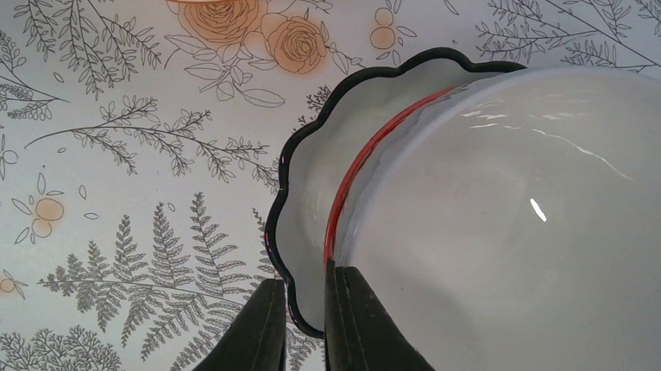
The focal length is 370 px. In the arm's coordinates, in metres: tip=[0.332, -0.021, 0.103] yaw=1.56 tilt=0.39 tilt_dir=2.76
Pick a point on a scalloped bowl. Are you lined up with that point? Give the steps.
Scalloped bowl: pixel (309, 181)
Going straight down, the gripper lands at: (286, 242)
Offset right in the image ≈ 0.011 m
Offset up in the image ≈ 0.023 m
Image right, in the arm's axes = (cos(yaw), sin(yaw)) = (cos(1.56), sin(1.56)) = (0.011, 1.000)
Image up, in the arm's axes = (-sin(yaw), cos(yaw)) = (-1.000, 0.011)
Move = offset right * image right + offset up * image up = 0.011 * (0.011, 1.000) + 0.023 * (-1.000, 0.011) = (-0.023, 0.011) m
Goal = tip + move = (0.332, -0.021) + (-0.023, 0.011) = (0.309, -0.010) m
Length of the move = sqrt((-0.023)^2 + 0.011^2) = 0.025 m
Lined up (within 0.02 m)? 0.025 >= 0.02, so no
